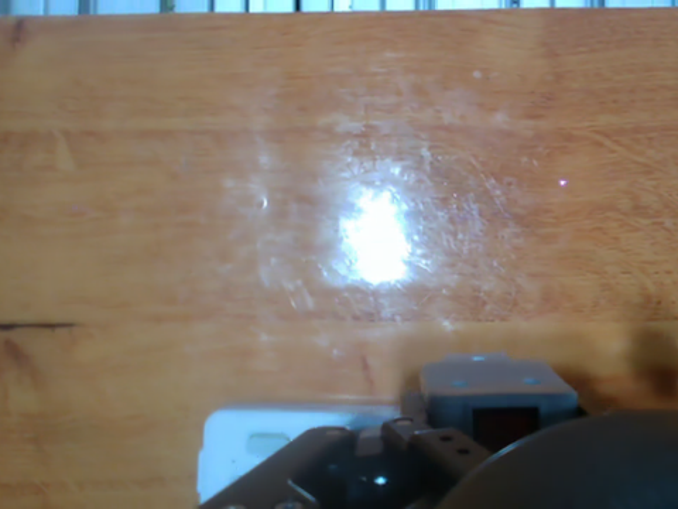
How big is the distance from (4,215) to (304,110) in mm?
167

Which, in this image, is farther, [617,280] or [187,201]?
[187,201]

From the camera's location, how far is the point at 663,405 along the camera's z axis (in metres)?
0.314

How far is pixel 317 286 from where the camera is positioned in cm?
33.3

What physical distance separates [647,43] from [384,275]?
18.4 cm

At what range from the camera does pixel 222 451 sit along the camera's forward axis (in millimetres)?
300

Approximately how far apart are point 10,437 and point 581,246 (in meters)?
0.310

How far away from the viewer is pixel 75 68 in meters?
0.352

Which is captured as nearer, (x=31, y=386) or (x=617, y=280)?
(x=617, y=280)

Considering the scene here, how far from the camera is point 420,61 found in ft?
1.105

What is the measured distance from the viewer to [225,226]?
1.113 feet

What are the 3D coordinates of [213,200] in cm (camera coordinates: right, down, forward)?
(-6.5, -2.9, 34.1)

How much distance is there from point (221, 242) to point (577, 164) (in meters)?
0.190

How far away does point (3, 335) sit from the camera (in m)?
0.346

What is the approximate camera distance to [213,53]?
0.346 meters

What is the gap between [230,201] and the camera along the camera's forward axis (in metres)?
0.340

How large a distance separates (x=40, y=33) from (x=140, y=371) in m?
0.188

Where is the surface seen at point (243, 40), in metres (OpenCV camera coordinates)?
(-0.050, -0.114, 0.346)

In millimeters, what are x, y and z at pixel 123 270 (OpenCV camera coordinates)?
(-112, 9, 343)
